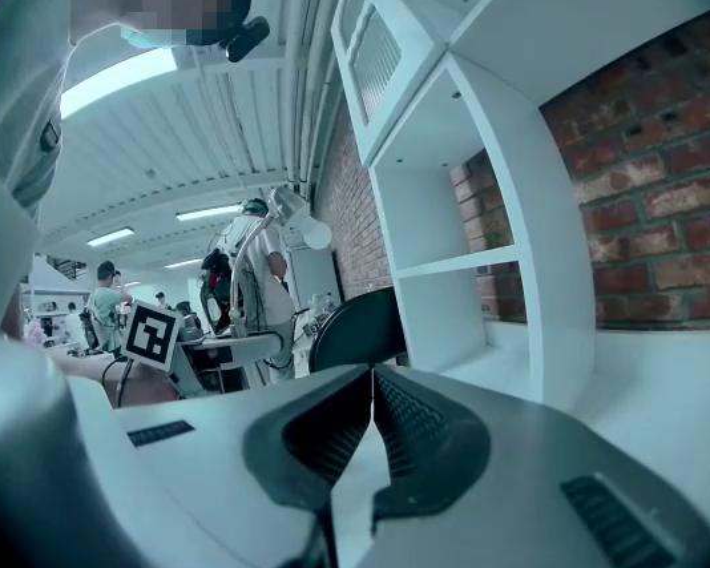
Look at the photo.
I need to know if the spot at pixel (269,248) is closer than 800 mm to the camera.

no

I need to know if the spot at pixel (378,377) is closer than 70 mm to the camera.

no

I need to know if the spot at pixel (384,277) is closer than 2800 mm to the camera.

yes

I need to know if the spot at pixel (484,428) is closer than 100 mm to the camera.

yes

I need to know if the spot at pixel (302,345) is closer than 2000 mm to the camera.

yes

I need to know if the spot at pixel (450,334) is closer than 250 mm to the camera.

no

